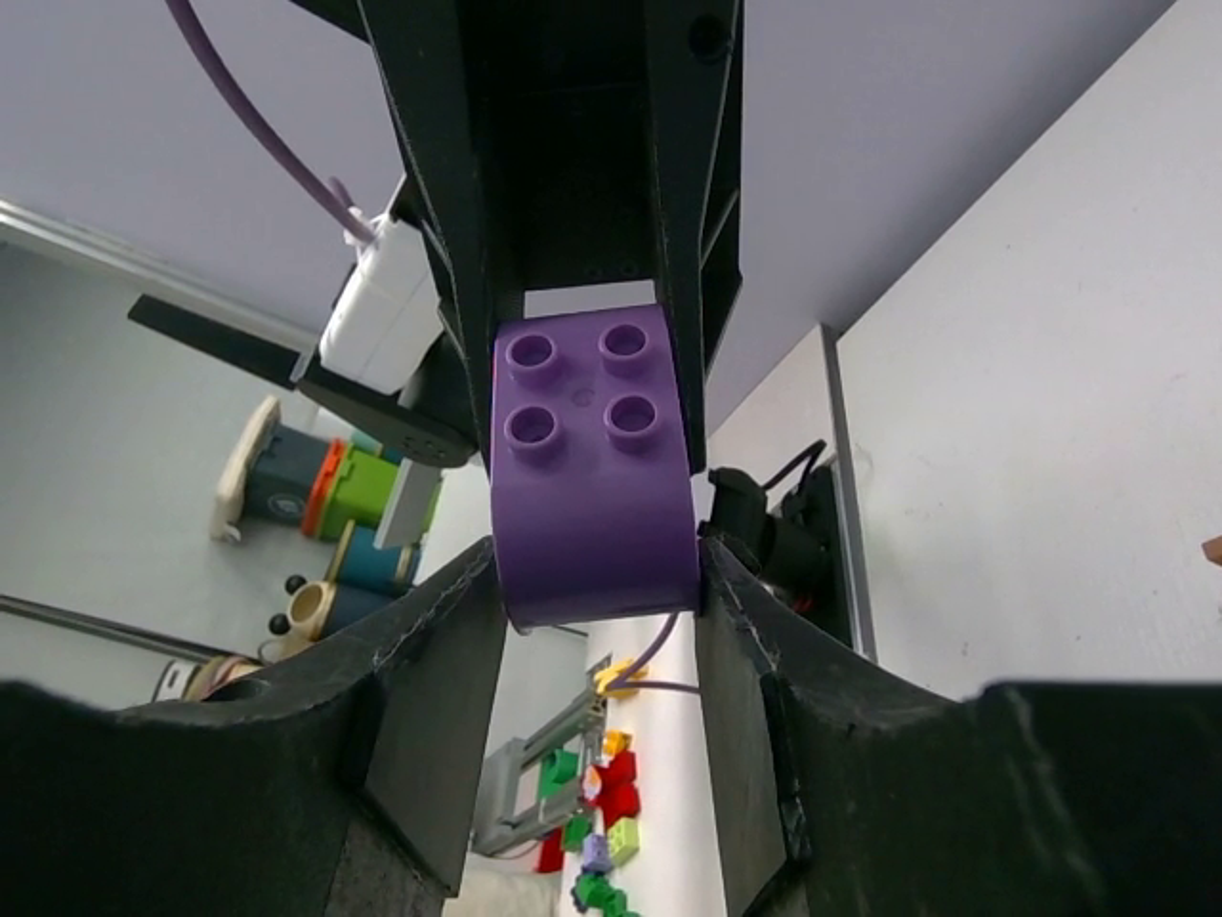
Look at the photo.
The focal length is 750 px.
the purple lego at (592, 482) longest visible dimension: 5.3 cm
the purple lego at (592, 482) aperture needed: 3.0 cm
measured depth of the purple lego at (592, 482): 11.5 cm
